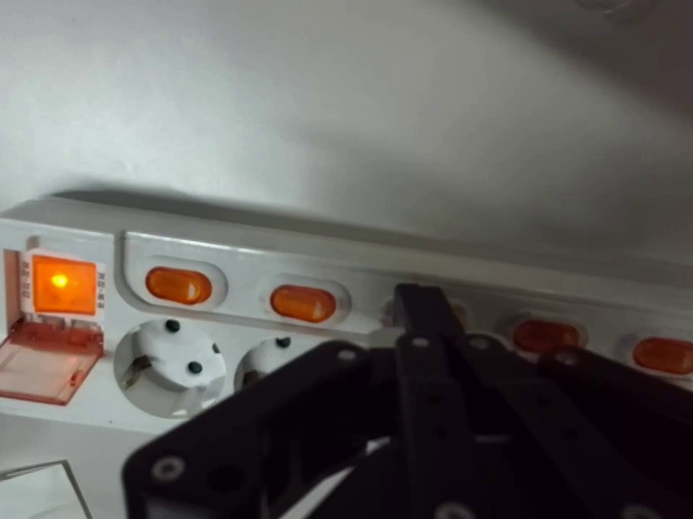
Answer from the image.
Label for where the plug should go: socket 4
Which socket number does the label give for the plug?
Socket 4

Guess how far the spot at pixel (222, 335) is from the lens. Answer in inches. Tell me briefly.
Approximately 7.1 inches.

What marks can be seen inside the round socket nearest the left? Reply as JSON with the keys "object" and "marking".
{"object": "round socket", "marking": "dark round holes"}

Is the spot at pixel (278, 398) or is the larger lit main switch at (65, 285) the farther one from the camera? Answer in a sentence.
That would be the larger lit main switch at (65, 285).

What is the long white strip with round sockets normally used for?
Powering several electrical devices

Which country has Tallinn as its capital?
Tallinn is the capital of Estonia.

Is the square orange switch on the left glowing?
Yes, the square orange switch has a bright glow in it.

